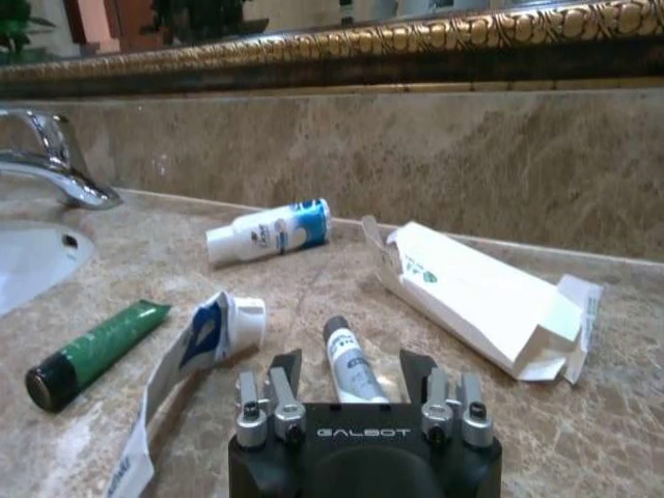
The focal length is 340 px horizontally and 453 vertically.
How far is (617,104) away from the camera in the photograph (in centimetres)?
30.5

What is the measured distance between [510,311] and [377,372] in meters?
0.096

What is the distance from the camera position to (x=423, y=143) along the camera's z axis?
1.272ft

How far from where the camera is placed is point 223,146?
1.689 ft

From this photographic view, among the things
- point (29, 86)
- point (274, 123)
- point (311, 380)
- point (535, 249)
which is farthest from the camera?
point (29, 86)

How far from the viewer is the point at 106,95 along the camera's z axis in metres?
0.609

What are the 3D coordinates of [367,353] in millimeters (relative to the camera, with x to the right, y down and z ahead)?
(24, 55, 256)

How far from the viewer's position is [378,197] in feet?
1.401

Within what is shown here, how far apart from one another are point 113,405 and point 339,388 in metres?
0.154

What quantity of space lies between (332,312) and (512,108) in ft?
0.787

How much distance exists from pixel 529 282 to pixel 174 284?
1.067ft

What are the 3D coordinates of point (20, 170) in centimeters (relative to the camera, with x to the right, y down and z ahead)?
(-48.1, -9.7, 51.0)

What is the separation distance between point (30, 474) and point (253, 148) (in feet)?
1.223

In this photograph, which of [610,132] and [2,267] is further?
[2,267]

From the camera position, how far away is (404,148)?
0.399 m

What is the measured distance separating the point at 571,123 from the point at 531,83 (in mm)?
47

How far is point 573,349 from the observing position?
0.211 m

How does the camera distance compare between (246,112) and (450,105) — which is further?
(246,112)

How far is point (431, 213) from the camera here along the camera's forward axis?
403 mm

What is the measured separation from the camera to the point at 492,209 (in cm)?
37.2

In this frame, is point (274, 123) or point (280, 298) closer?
point (280, 298)

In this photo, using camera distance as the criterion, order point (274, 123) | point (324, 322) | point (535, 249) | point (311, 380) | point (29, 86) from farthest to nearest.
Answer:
point (29, 86), point (274, 123), point (535, 249), point (324, 322), point (311, 380)

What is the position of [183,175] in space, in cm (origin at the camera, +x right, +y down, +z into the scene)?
(-25.8, -10.1, 56.7)
